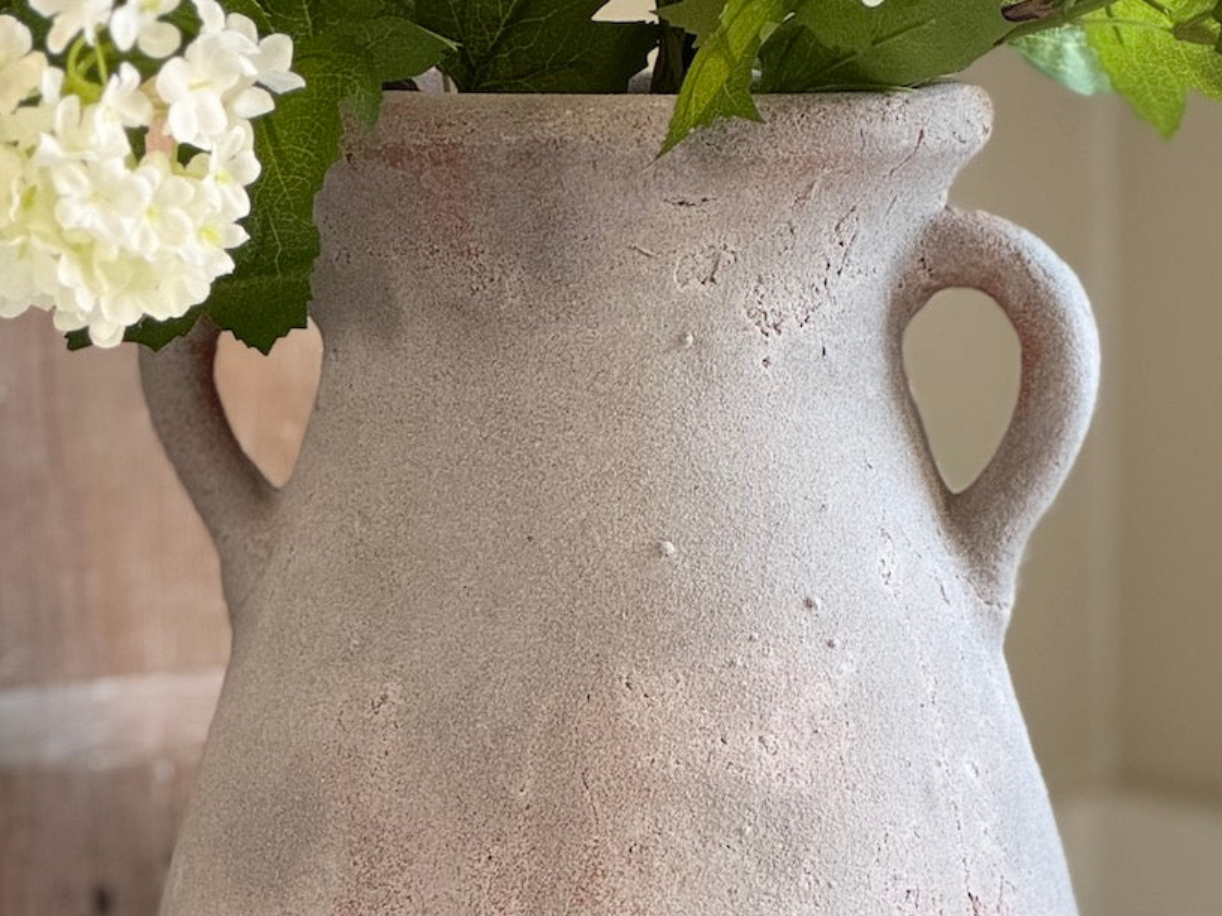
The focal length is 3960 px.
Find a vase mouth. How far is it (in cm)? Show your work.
Position in the image: (726, 140)
Edges: (363, 135), (988, 126)
Size in the image = sqrt((988 - 363)^2 + (135 - 126)^2) = 625 px
Real size: about 13.5 cm
Depth = focal length * real size / size in the image = 3960 * 13.5 / 625 = 85.5 cm
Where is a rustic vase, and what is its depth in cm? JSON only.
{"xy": [628, 795], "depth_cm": 85.3}
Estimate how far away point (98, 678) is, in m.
1.053
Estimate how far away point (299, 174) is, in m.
0.834
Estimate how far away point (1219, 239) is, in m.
1.218
